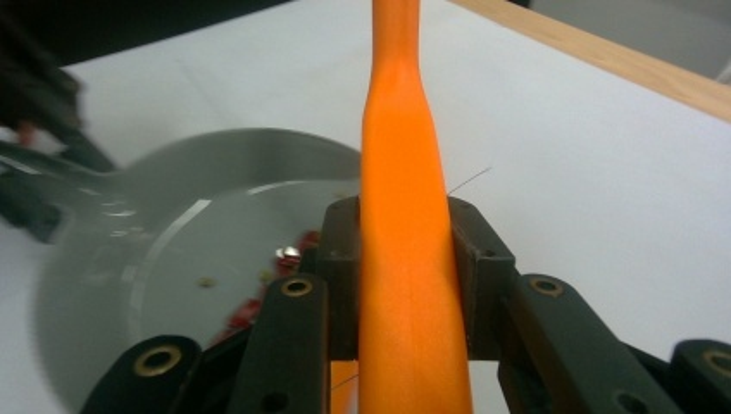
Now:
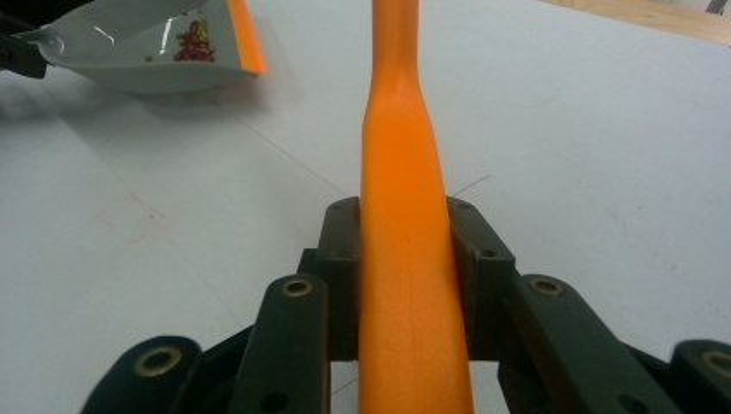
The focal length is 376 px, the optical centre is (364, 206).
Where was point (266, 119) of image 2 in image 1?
hidden
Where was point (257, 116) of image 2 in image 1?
hidden
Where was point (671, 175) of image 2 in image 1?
out of view
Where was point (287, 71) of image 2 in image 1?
hidden
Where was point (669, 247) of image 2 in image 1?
out of view
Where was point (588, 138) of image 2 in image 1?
out of view
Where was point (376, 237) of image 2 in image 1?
moved
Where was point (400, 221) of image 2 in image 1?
moved
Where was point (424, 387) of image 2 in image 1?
moved
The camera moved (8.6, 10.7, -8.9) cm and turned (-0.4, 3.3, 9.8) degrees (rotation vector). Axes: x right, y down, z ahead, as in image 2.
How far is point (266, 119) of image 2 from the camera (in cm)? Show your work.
In image 1: hidden, so can't triangulate
Estimated depth: about 28.8 cm
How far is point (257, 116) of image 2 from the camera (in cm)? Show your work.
In image 1: hidden, so can't triangulate
Estimated depth: about 29.1 cm
